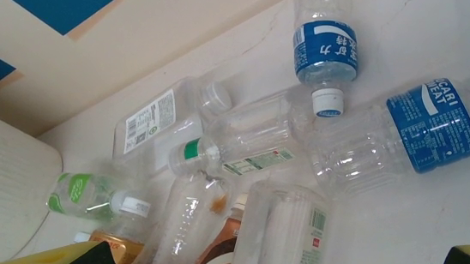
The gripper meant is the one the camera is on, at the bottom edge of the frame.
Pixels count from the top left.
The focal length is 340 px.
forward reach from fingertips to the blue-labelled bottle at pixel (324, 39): 10.4 in
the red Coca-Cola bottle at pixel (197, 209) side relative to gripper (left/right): Left
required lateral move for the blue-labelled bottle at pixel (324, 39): Right
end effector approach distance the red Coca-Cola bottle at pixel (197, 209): 8.6 in
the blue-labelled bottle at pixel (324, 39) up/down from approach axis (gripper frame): Up: 0.5 in
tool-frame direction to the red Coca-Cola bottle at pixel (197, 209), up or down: Down
